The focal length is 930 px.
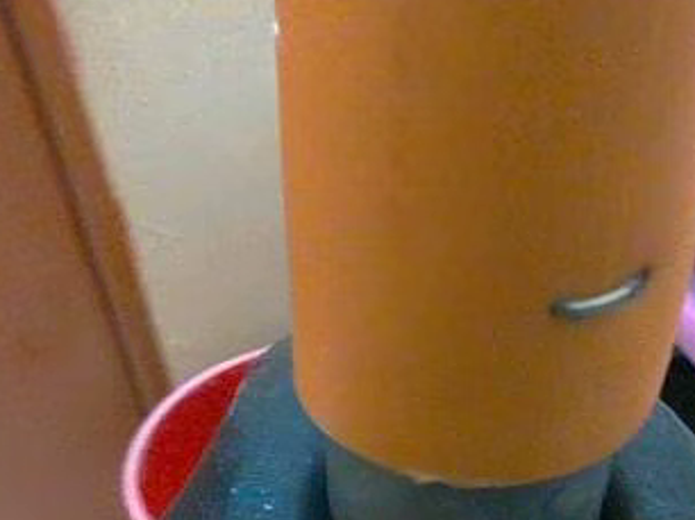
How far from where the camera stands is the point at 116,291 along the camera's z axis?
0.900m

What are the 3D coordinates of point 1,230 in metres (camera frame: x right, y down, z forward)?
(-0.313, -0.026, 0.836)

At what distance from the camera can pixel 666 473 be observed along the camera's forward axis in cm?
6.7

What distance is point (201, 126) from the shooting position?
2.770 ft

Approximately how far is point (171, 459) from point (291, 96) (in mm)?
830

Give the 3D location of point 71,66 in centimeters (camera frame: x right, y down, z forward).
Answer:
(-23.2, -16.1, 78.5)

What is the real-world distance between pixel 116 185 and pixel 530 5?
827 millimetres

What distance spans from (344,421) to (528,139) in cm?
2.1

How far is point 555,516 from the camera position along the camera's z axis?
0.060 m

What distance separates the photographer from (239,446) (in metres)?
0.069

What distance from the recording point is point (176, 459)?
855 millimetres

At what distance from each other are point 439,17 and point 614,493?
37mm

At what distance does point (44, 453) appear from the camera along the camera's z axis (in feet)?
3.177

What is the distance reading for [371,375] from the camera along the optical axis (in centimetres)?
5.6

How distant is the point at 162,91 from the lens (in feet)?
2.681

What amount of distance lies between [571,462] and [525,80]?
0.024 m

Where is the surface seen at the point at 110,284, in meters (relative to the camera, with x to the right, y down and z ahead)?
(-0.230, 0.025, 0.894)
